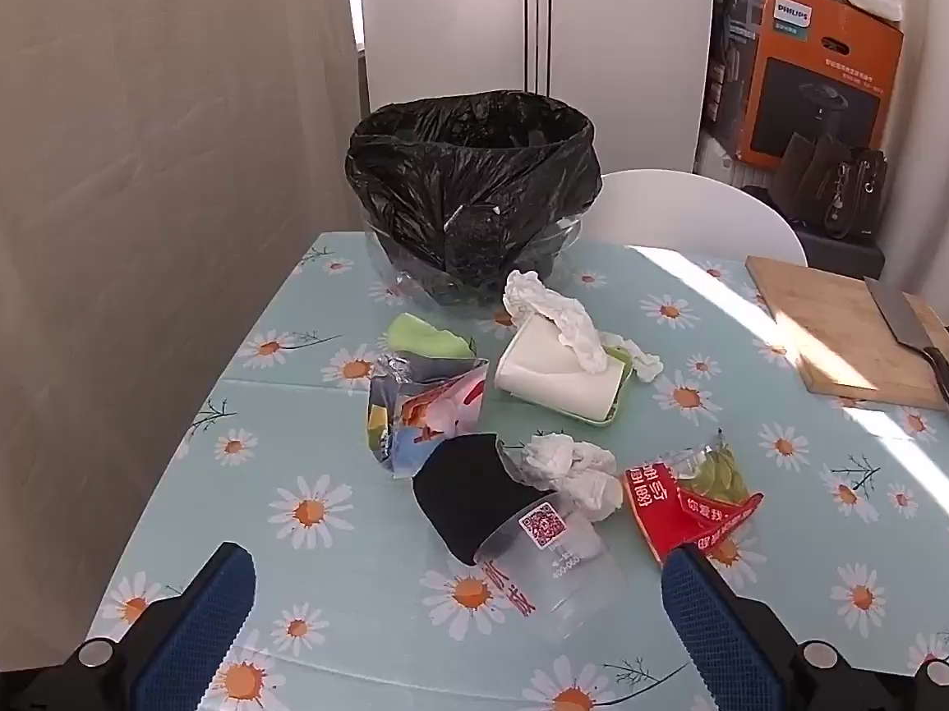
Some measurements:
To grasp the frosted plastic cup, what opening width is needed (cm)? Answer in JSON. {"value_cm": 6.2}
